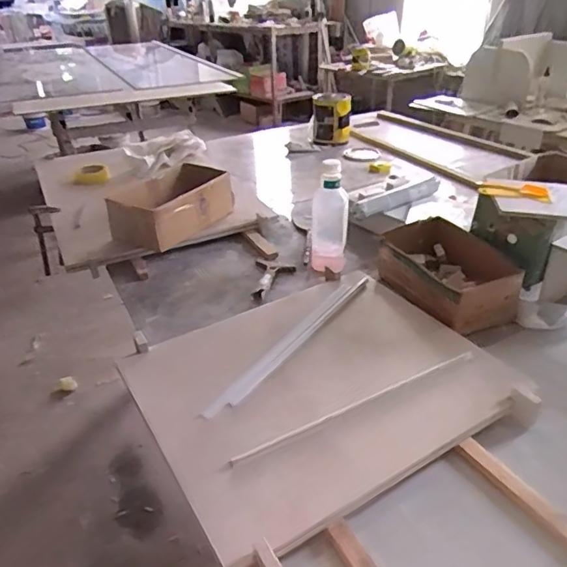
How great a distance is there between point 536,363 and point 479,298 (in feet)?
0.474

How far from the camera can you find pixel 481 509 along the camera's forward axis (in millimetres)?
643

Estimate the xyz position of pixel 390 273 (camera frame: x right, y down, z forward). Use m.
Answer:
(0.224, -0.021, 1.058)

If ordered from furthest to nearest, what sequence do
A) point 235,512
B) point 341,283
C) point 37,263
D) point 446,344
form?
point 37,263 > point 341,283 > point 446,344 > point 235,512

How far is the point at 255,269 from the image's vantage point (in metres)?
1.172

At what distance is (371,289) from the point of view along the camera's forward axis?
102.5cm

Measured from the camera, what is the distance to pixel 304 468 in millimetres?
656

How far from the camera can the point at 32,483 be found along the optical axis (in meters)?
1.655

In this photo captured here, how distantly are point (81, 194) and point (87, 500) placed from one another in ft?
3.130

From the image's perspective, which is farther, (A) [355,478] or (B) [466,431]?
(B) [466,431]

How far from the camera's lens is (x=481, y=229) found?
103.2cm

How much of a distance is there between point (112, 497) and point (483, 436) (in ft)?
4.227

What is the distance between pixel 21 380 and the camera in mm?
2086

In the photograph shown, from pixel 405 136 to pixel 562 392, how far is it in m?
1.613

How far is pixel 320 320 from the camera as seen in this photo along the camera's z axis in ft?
3.054

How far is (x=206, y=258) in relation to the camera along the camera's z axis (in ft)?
3.990

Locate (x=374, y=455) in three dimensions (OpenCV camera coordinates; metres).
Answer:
(0.120, 0.227, 0.671)

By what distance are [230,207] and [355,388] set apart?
71.2 cm

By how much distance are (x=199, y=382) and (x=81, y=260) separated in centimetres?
50.2

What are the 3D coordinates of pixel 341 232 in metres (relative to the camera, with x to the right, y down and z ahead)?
(0.130, -0.114, 1.128)

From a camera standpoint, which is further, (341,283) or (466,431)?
(341,283)

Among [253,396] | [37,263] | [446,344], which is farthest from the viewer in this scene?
[37,263]

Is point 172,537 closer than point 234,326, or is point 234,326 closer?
point 234,326
